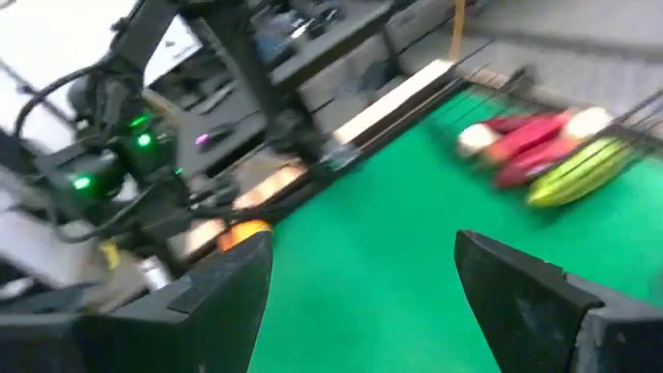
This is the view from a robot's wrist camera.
Depth-wise, the spot at (x=371, y=98) exceeds the spot at (x=135, y=116) by 2.34 m.
Straight-line distance, the spot at (x=371, y=98) to the spot at (x=461, y=314): 2.49 m.
The spot at (x=205, y=245) appears at a camera distance of 0.77 m.
The spot at (x=623, y=119) is at a depth of 0.48 m.
From the viewpoint of this photo, the spot at (x=461, y=314) is 0.41 m away.
Seen from the camera, the spot at (x=227, y=109) lies at a depth of 1.22 m.
The direct distance between the spot at (x=135, y=116) and the spot at (x=153, y=86) works out to 3.13 m.
